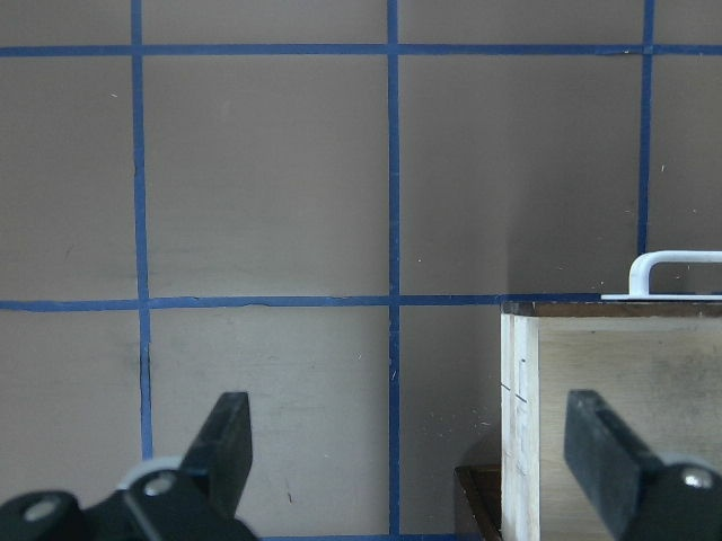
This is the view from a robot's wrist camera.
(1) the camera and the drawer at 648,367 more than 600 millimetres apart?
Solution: Nope
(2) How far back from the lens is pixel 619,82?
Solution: 499 millimetres, roughly.
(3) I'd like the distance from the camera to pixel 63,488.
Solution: The camera is 506 millimetres from pixel 63,488.
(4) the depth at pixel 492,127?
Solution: Its depth is about 499 millimetres.
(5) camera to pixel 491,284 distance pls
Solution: Estimated at 506 millimetres.
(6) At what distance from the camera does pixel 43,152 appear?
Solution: I'd say 490 millimetres.
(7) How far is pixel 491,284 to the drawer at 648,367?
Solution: approx 156 millimetres
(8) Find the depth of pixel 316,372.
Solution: Around 506 millimetres.
